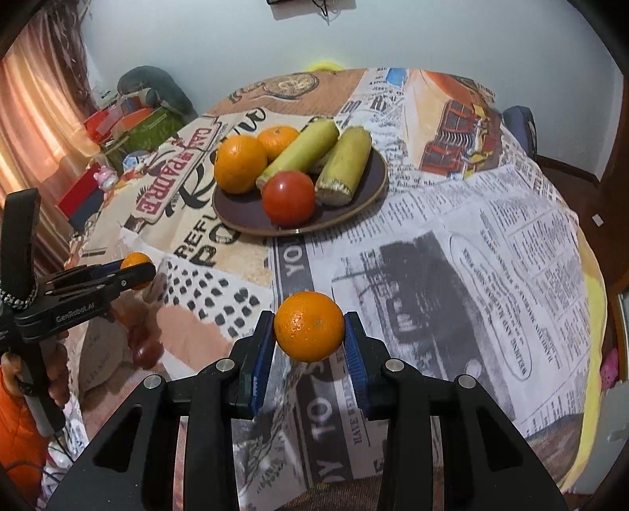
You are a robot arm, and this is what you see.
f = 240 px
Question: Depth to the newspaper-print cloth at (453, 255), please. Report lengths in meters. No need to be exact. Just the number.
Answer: 0.18

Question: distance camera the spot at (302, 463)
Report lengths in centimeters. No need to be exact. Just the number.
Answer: 11

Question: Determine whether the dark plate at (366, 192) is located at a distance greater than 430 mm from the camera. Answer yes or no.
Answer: no

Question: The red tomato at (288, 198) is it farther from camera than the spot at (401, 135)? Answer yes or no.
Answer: no

